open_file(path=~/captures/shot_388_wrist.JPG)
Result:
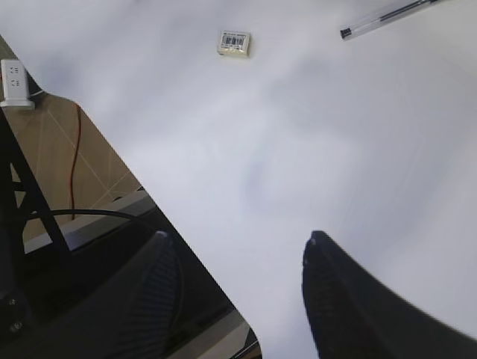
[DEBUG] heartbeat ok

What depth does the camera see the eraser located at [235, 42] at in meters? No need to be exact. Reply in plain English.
From the look of it, the eraser located at [235, 42] is 0.38 m from the camera.
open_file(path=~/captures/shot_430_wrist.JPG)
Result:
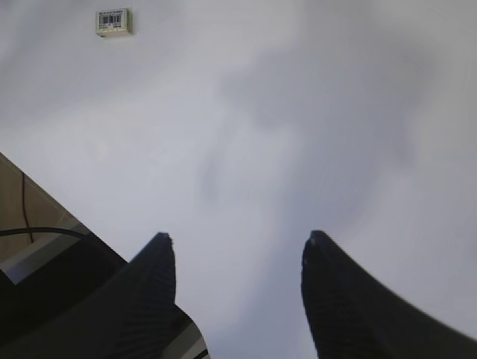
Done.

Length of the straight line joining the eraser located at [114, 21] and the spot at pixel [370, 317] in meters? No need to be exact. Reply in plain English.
The actual distance between the eraser located at [114, 21] and the spot at pixel [370, 317] is close to 0.35 m.
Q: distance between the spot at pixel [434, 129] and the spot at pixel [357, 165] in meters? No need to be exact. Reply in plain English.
Taking depth into account, the spot at pixel [434, 129] and the spot at pixel [357, 165] are 0.07 m apart.
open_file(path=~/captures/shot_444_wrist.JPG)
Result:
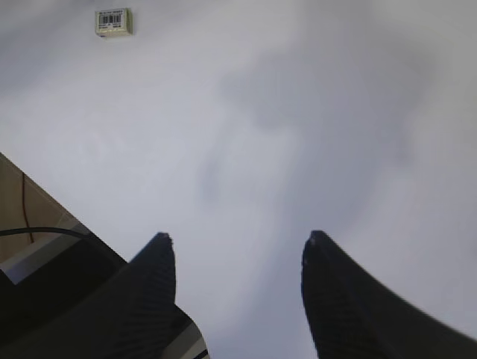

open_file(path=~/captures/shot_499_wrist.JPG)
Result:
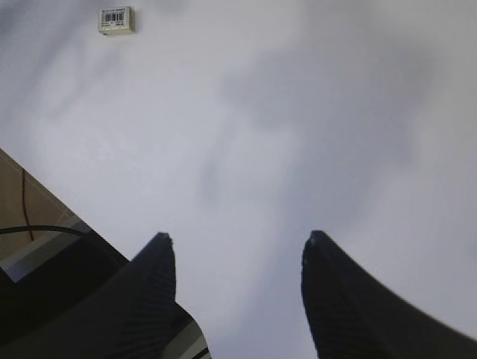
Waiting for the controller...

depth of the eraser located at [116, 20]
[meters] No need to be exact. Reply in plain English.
Along the camera's viewing axis, the eraser located at [116, 20] is 0.35 m out.
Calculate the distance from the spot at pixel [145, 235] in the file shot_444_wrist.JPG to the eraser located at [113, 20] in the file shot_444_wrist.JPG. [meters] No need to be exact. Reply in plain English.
A straight line from the spot at pixel [145, 235] in the file shot_444_wrist.JPG to the eraser located at [113, 20] in the file shot_444_wrist.JPG would be 0.21 m long.
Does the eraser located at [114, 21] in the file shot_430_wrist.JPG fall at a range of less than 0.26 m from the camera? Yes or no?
No
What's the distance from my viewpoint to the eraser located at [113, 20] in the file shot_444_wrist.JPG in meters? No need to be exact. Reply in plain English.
From the look of it, the eraser located at [113, 20] in the file shot_444_wrist.JPG is 0.35 m from the camera.
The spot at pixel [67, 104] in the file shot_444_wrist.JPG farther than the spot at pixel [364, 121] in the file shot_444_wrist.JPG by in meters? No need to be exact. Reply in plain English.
The range offset of the spot at pixel [67, 104] in the file shot_444_wrist.JPG beyond the spot at pixel [364, 121] in the file shot_444_wrist.JPG is 0.05 m.
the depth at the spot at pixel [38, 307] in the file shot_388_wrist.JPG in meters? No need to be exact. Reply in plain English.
The estimated depth of the spot at pixel [38, 307] in the file shot_388_wrist.JPG from the camera is 0.41 m.
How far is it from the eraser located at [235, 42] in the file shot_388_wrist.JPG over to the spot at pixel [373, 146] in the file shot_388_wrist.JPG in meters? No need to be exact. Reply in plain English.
A straight line from the eraser located at [235, 42] in the file shot_388_wrist.JPG to the spot at pixel [373, 146] in the file shot_388_wrist.JPG would be 0.17 m long.
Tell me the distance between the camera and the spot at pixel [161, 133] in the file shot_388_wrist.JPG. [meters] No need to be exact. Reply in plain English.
Along the camera's viewing axis, the spot at pixel [161, 133] in the file shot_388_wrist.JPG is 0.40 m out.
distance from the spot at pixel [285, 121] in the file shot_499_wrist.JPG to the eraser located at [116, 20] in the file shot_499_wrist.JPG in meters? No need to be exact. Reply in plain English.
A string stretched from the spot at pixel [285, 121] in the file shot_499_wrist.JPG to the eraser located at [116, 20] in the file shot_499_wrist.JPG would measure 0.19 m.
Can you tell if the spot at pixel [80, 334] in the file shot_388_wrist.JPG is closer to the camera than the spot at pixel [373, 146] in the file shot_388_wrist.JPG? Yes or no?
Yes
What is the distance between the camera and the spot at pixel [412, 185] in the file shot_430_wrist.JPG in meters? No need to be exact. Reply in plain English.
The z-distance from the camera to the spot at pixel [412, 185] in the file shot_430_wrist.JPG is 0.31 m.
